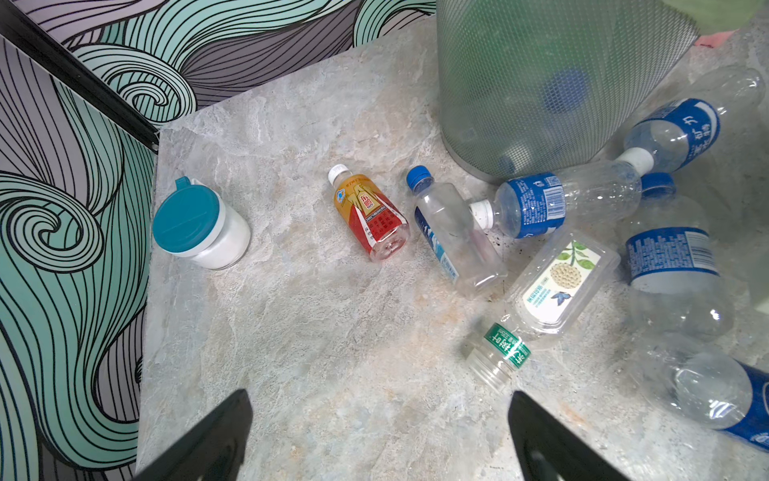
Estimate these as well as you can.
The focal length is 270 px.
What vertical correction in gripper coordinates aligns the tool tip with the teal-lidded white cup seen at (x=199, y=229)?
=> Down by 3.6 cm.
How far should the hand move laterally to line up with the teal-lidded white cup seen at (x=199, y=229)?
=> Left by 20.6 cm.
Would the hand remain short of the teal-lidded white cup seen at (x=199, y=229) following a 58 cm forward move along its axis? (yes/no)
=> No.
